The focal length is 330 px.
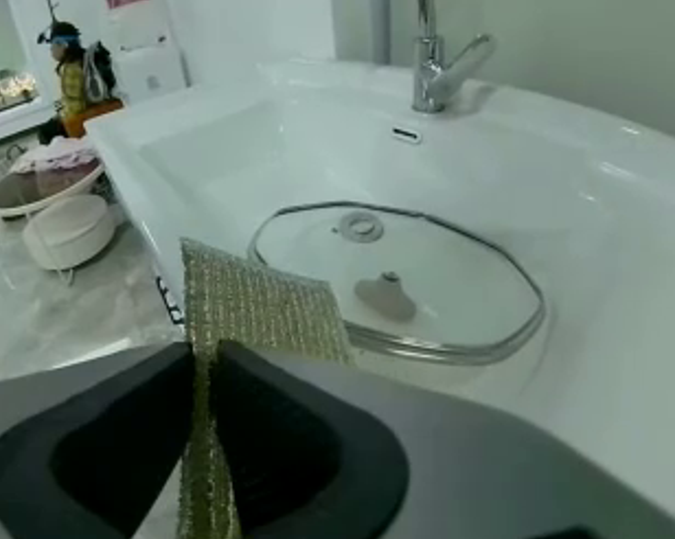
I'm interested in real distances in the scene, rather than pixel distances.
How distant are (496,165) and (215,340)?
41.7 cm

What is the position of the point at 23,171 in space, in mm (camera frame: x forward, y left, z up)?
(1018, 1425, 388)

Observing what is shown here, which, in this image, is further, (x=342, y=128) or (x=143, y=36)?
(x=143, y=36)

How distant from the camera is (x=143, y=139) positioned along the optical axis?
469 millimetres

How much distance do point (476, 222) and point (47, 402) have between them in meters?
0.48

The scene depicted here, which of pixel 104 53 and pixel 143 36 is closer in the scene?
pixel 143 36

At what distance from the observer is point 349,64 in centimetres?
59.0

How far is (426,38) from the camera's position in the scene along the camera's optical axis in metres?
0.42

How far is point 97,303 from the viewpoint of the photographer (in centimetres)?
113.1

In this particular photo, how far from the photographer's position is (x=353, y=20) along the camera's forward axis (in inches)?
23.40

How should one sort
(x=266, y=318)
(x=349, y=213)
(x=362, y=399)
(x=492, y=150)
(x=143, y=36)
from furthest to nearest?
(x=143, y=36)
(x=349, y=213)
(x=492, y=150)
(x=266, y=318)
(x=362, y=399)

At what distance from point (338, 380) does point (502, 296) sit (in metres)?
0.35

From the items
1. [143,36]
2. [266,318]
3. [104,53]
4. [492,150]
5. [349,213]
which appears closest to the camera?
[266,318]

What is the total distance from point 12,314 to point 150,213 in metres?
1.39

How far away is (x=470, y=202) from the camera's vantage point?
460 millimetres

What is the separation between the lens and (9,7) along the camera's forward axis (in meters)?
1.54

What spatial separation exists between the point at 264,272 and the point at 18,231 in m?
2.10

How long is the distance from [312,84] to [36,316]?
139.1 cm

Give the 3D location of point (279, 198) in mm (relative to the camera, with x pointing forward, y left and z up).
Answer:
(561, 96, 121)

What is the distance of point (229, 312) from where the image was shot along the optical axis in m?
0.13

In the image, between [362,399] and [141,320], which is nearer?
[362,399]

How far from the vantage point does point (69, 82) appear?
1265mm

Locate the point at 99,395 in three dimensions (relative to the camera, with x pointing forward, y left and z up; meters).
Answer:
(0.065, 0.052, -0.033)
